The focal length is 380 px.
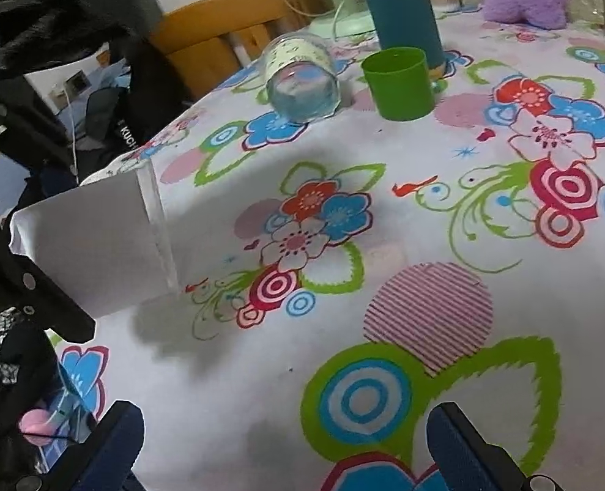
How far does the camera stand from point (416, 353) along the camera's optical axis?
0.492ft

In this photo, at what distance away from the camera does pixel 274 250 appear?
225 millimetres

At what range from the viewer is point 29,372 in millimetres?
637

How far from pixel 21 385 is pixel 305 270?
0.806 m

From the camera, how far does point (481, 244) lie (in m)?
0.177

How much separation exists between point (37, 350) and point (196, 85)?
846 mm

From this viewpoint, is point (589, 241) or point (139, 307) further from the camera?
point (139, 307)

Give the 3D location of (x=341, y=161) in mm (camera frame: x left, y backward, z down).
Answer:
(-28, -269, -61)

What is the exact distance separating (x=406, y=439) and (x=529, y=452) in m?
0.050

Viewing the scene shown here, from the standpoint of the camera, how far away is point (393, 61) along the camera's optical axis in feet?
0.936

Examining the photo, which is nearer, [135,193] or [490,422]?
[490,422]

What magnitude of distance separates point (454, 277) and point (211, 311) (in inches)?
5.22

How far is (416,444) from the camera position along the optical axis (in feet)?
0.404

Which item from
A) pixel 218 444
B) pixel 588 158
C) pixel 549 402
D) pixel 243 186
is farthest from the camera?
pixel 243 186

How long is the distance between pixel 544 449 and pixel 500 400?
0.091 ft

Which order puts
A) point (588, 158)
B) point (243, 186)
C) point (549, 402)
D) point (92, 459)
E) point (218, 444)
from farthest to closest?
point (243, 186), point (588, 158), point (218, 444), point (549, 402), point (92, 459)

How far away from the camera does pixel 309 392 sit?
0.505ft

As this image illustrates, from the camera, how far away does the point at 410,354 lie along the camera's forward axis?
15.1cm

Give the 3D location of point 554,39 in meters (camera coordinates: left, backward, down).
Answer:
(-0.309, -0.337, -0.269)

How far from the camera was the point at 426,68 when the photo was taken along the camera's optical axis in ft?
0.834

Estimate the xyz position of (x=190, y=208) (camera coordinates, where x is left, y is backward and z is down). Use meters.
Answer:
(0.091, -0.299, -0.032)

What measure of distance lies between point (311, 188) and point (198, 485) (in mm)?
195

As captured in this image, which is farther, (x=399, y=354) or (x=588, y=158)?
(x=588, y=158)
